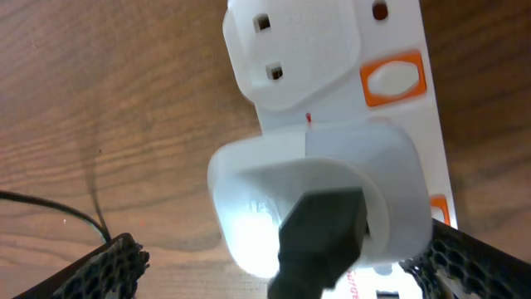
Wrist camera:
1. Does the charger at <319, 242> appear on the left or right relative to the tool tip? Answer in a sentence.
To center on the charger at <319, 242>, the arm must translate right.
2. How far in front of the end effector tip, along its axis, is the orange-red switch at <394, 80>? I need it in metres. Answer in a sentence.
Along the tool axis, the orange-red switch at <394, 80> sits beyond the tool tip by 0.022m.
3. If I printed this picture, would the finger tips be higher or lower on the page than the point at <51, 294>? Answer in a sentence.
The finger tips are higher in the picture.
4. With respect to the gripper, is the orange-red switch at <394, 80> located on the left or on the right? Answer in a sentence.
Measured against the claw, the orange-red switch at <394, 80> lies right.
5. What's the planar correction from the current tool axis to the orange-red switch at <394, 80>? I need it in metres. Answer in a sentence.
To line the gripper up with the orange-red switch at <394, 80> in its own frame, it should move 0.045m right and 0.054m up.
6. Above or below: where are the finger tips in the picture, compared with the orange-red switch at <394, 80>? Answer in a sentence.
The finger tips appear below the orange-red switch at <394, 80> in the picture.
